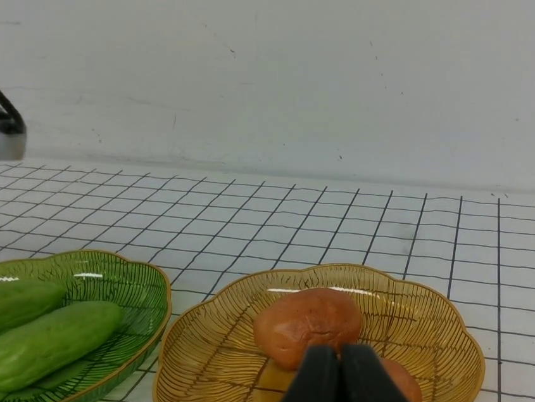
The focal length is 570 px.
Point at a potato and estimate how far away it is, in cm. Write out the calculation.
Location: (312, 317)
Opposite edges: (257, 345), (357, 306)
Size in the image = √((357 - 257)² + (345 - 306)²) = 107 px
Real size ≈ 9.2 cm
Depth = focal length · real size / size in the image = 570 · 9.2 / 107 = 49.0 cm
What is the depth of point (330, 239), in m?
0.707
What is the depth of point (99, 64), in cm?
89.4
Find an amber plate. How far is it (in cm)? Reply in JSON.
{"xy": [220, 384], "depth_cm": 48.0}
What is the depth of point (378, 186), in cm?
84.4
